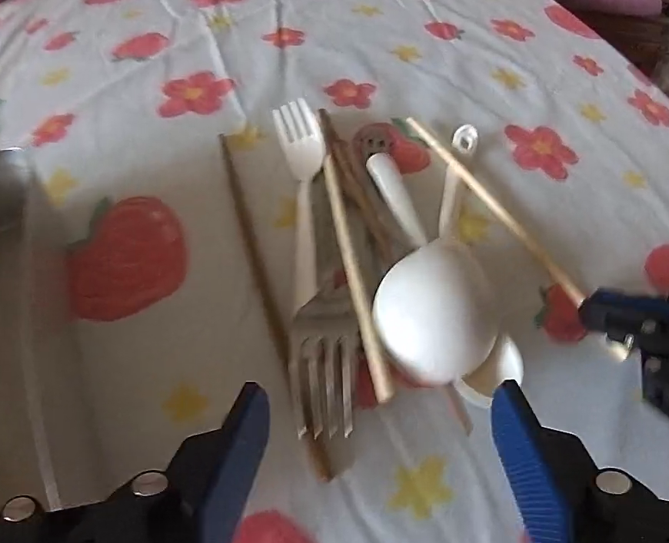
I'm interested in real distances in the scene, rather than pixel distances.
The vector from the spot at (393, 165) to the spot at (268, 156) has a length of 74 millimeters.
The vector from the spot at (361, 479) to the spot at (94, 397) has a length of 123 millimeters.
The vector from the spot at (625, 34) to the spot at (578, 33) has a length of 694 millimeters.
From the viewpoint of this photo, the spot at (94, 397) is 190 millimeters away.
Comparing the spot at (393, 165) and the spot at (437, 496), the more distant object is the spot at (393, 165).
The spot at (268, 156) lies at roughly 275 millimeters from the camera.
